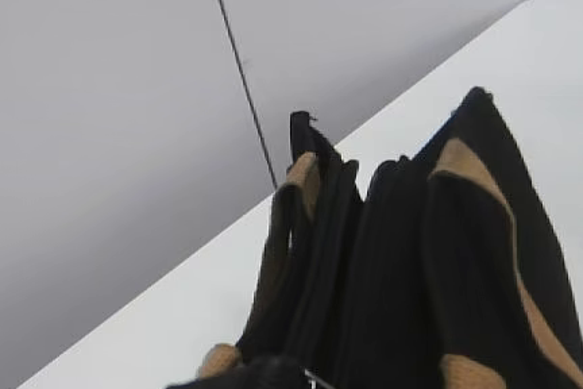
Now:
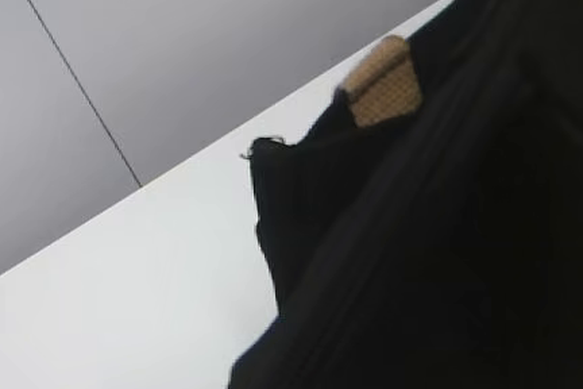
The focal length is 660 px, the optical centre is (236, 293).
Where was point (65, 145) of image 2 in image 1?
out of view
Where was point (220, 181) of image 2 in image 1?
[85, 377]
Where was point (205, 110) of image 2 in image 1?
[65, 296]
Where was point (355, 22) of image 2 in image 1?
[200, 205]
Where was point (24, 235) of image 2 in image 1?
out of view
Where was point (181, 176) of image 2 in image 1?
[44, 373]
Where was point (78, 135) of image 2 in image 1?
out of view
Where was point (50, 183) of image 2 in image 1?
out of view
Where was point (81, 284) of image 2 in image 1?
out of view
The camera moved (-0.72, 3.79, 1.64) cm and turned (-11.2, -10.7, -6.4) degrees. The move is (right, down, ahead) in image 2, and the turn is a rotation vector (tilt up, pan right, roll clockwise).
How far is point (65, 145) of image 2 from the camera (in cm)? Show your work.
Same point in image 1: out of view, so can't triangulate
Estimated depth ≈ 56.8 cm
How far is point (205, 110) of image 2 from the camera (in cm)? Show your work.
Same point in image 1: (65, 296)
Lens distortion: small
With the camera's turn undone = (65, 296) rotated by (11.2, 10.7, 6.4) degrees = (198, 155)
Parallax in y = 155 - 110 = 45 px
Pixels from centre = 155 - 293 = -138 px
Depth = (focal length · move down - pixels from centre · move ahead) / parallax = (660 · 3.79 - (-138) · 1.64) / 45 = (2501.4 - (-226.32)) / 45 = 2727.72 / 45 = 60.6 cm
